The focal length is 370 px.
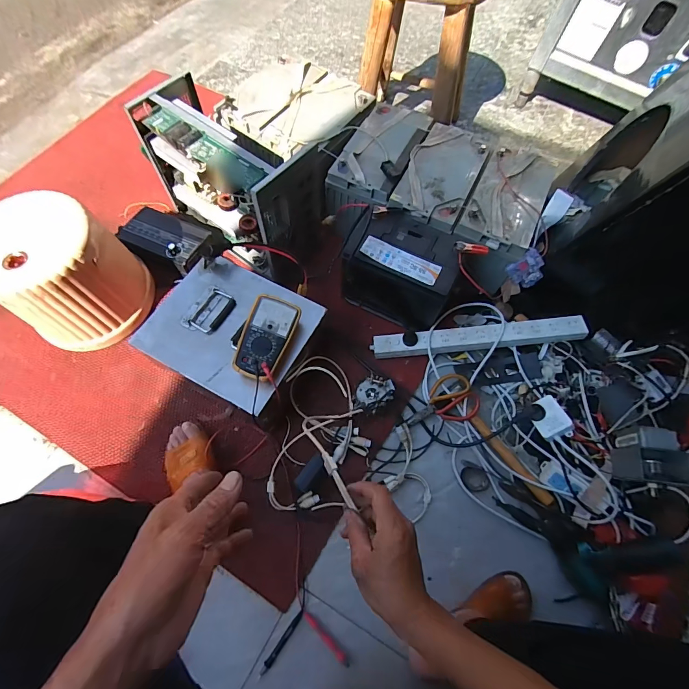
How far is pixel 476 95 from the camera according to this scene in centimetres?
141.0

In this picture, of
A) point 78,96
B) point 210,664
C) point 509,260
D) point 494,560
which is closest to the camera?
point 210,664

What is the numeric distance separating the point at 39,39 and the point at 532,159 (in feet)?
6.312

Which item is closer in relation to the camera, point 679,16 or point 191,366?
point 191,366

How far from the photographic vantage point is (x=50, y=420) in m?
0.834

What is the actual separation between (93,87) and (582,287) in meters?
1.759

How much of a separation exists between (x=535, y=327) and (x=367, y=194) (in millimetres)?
506

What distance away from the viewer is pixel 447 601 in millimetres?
738

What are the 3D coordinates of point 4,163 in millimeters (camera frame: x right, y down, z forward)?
(-1104, -588, 1211)

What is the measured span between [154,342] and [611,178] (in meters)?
1.255

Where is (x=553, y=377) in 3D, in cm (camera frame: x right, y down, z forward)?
(48.1, 7.6, 86.1)

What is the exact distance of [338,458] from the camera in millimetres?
789

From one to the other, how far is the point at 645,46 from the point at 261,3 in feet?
4.817

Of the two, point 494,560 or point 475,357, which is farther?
point 475,357

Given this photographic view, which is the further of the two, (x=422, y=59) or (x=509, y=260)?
(x=422, y=59)

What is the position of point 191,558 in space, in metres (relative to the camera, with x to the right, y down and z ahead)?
(-0.115, 0.160, 0.279)

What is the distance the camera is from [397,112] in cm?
100.6

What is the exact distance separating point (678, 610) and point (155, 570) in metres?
0.960

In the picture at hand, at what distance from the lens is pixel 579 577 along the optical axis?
0.728 meters

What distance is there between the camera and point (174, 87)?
0.865m

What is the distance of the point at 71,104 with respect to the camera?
1330 millimetres

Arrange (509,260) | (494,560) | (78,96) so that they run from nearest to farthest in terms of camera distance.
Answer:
(494,560)
(509,260)
(78,96)

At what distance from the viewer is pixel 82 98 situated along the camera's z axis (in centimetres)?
133.7
